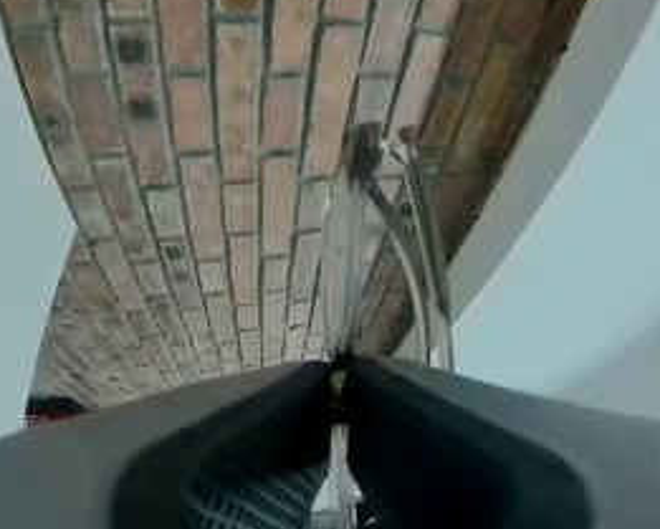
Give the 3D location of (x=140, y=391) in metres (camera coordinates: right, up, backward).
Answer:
(-0.606, -0.426, -1.184)

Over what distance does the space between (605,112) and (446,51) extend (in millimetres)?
214

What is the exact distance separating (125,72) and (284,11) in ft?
0.65

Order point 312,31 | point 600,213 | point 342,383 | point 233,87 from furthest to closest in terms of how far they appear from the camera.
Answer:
point 600,213, point 233,87, point 312,31, point 342,383

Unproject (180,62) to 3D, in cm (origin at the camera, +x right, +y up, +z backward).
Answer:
(-17.4, 22.4, -37.7)

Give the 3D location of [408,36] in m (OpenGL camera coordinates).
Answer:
(0.096, 0.274, -0.403)

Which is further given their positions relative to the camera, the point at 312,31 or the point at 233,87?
the point at 233,87

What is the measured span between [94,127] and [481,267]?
0.68 m

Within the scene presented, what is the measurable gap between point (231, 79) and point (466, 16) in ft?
1.00

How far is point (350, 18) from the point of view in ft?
1.22

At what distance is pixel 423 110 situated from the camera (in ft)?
1.65

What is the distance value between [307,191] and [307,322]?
47.9 cm

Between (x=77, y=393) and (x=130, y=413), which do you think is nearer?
(x=130, y=413)

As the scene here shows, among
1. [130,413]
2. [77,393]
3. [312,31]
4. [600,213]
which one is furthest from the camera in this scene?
[77,393]

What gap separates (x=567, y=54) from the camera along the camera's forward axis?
1.303 ft

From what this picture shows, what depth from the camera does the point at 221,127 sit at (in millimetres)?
463

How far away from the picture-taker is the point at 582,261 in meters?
0.67

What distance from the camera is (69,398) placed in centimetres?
116.5

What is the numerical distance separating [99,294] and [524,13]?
0.89 m

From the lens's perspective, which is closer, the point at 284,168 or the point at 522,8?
the point at 522,8

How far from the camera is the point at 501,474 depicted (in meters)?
0.06

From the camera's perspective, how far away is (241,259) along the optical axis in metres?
0.71

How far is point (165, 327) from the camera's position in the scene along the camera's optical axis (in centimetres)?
87.2
